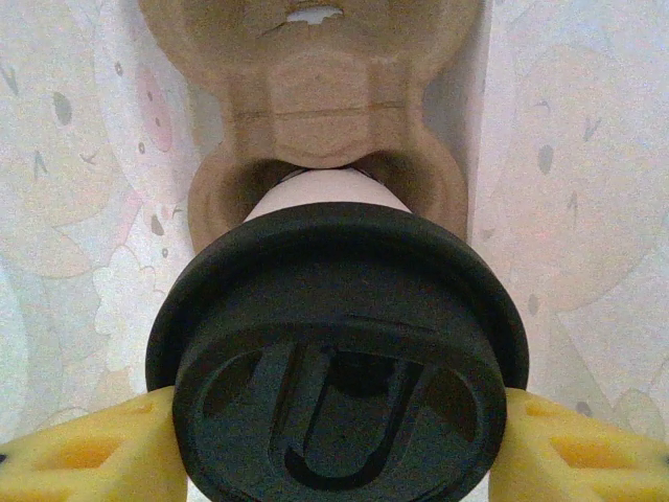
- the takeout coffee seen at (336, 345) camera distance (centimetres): 6.7
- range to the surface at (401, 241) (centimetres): 7.9
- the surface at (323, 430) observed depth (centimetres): 7.8
